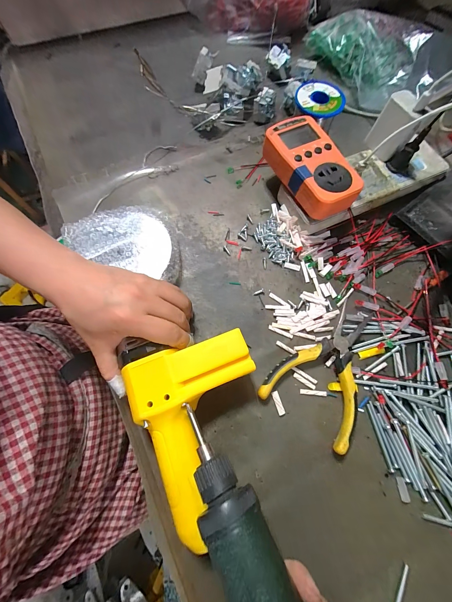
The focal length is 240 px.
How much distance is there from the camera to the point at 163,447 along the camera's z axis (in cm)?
20.0

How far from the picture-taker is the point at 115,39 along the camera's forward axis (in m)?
0.436

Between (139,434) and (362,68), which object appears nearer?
(139,434)

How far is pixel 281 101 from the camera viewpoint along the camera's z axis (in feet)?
1.235

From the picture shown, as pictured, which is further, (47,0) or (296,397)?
(47,0)

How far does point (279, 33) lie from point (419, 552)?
76.9 cm

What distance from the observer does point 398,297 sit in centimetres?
29.2

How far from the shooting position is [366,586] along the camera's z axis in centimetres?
20.6

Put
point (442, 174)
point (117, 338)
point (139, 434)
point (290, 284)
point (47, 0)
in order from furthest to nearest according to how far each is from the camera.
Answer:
point (47, 0), point (442, 174), point (290, 284), point (139, 434), point (117, 338)

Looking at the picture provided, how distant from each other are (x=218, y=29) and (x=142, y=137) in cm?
31.7

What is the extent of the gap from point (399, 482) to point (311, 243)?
266 mm

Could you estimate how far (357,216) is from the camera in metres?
0.322

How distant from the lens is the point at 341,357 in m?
0.251

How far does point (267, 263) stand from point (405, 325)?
17.4 cm

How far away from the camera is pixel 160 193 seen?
0.330 m

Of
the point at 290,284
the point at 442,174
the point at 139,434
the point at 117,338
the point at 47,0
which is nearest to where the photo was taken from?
the point at 117,338

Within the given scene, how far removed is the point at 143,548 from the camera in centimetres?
77.1

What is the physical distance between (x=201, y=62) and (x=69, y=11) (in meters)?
0.252

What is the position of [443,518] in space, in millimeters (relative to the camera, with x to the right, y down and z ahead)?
(202, 203, 221)

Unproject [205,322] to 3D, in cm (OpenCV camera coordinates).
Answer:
(-2.4, 2.5, 27.7)

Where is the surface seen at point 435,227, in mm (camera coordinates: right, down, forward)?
(277, -98, 313)

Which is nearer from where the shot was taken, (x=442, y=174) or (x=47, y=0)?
(x=442, y=174)

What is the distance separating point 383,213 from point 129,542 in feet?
3.818
